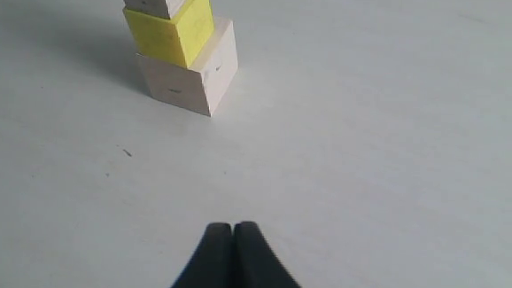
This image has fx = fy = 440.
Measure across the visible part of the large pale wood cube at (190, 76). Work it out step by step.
Actual size ≈ 11.4 cm
Endpoints: (151, 95), (237, 54)
Size in pixels = √((237 − 151)² + (95 − 54)²) = 95 px
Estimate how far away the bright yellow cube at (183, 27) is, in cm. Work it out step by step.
Actual size ≈ 8.2 cm
Endpoints: (137, 44), (213, 17)
Size in pixels = √((213 − 137)² + (44 − 17)²) = 81 px
Distance from the camera = focal length × actual size ÷ size in pixels = 440 × 8.2 ÷ 81 = 44.5 cm
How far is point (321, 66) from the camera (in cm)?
53.3
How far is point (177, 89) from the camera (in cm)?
49.2
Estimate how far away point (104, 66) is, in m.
0.58
